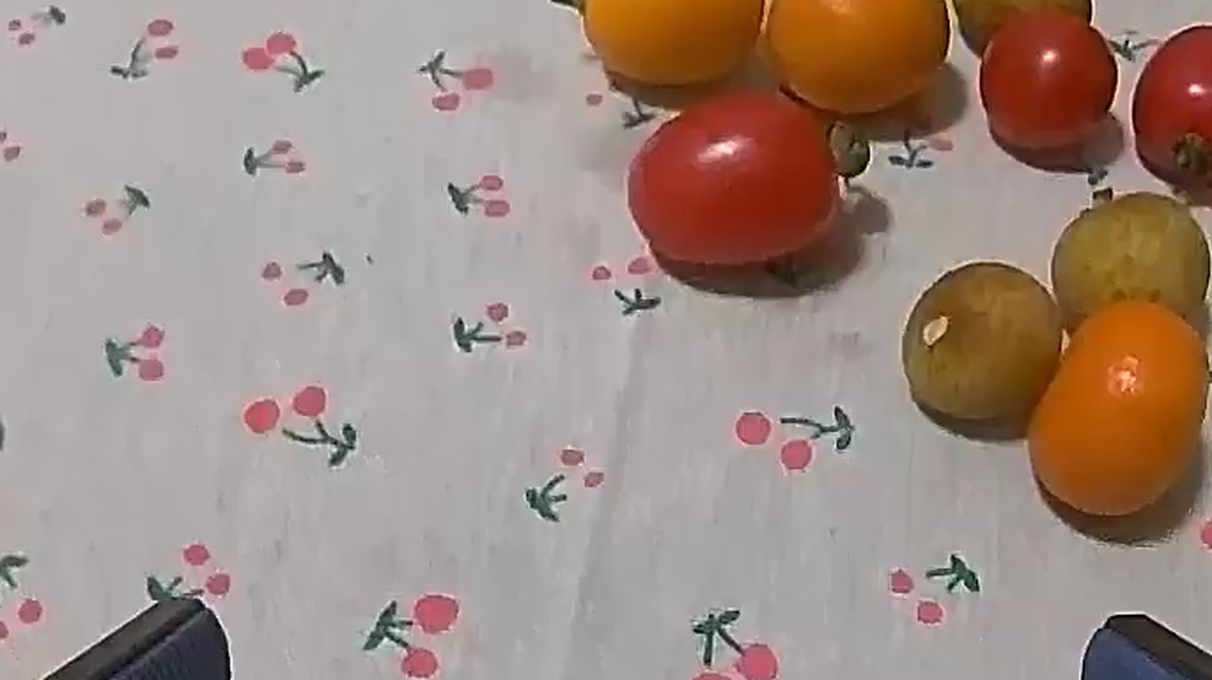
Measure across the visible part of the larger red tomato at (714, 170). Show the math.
Real size ≈ 3.5 cm
Endpoints: (655, 130), (823, 245)
Size in the image = √((823 - 655)² + (245 - 130)²) = 204 px
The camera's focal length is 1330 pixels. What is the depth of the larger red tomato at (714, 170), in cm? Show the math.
Depth = focal length · real size / size in the image = 1330 · 3.5 / 204 = 22.8 cm
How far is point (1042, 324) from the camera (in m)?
0.212
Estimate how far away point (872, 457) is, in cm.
21.8
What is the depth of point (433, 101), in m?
0.262
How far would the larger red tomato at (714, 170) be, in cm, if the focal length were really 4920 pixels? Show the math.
Depth = focal length · real size / size in the image = 4920 · 3.5 / 204 = 84.4 cm
